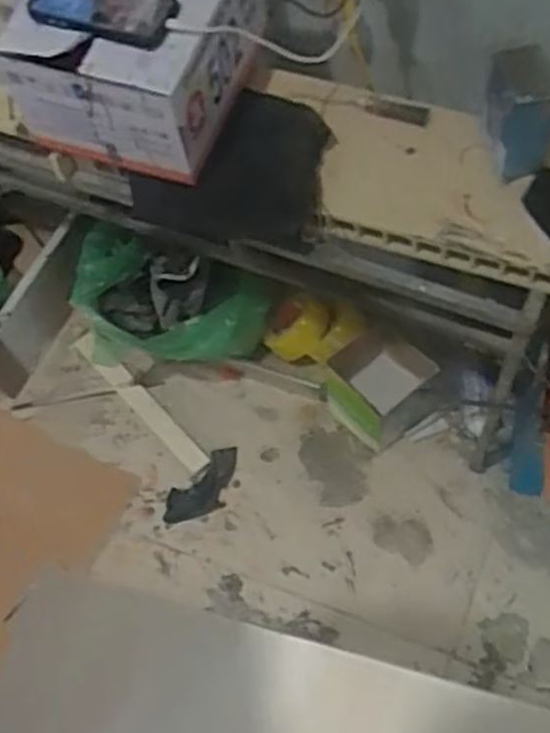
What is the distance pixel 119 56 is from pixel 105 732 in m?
0.71

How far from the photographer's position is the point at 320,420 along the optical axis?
137.0 cm

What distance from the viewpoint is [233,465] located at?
4.466 ft

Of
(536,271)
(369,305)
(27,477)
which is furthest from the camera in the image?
(27,477)

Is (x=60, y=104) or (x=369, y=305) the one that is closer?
(x=60, y=104)

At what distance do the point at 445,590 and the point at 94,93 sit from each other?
0.87m

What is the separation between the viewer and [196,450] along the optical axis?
1387mm

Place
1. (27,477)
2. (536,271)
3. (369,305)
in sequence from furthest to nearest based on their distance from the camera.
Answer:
(27,477) → (369,305) → (536,271)

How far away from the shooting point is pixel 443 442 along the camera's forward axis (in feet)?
4.34

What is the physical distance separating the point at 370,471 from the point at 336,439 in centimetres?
8.3

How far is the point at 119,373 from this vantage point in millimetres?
1446

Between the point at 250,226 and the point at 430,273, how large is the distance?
0.22 m

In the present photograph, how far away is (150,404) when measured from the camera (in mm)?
1438

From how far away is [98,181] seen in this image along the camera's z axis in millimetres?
1069

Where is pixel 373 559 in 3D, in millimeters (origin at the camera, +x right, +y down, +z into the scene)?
(165, 325, 1272)

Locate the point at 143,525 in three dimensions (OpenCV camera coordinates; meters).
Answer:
(-0.224, 0.274, 1.335)

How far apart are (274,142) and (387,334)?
0.41 m

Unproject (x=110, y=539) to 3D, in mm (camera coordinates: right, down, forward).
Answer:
(-279, 296, 1330)

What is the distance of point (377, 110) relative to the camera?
1.01 m

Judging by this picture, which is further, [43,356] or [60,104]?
[43,356]

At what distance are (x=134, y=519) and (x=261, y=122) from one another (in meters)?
0.69

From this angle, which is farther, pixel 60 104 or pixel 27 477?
pixel 27 477

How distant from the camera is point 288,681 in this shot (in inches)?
17.15
